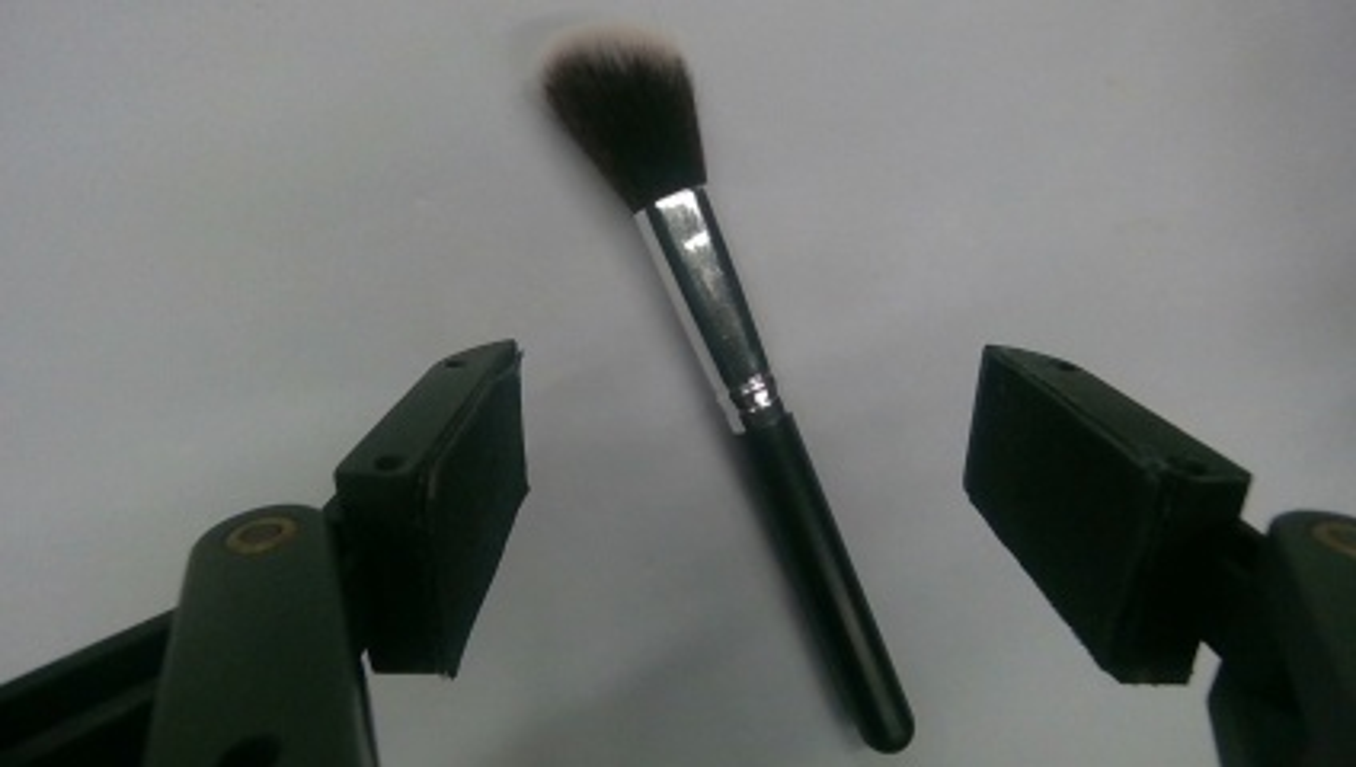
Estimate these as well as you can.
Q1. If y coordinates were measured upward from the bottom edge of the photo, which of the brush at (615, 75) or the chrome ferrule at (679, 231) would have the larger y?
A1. the brush

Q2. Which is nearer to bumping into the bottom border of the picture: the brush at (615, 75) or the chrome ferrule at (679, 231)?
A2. the chrome ferrule

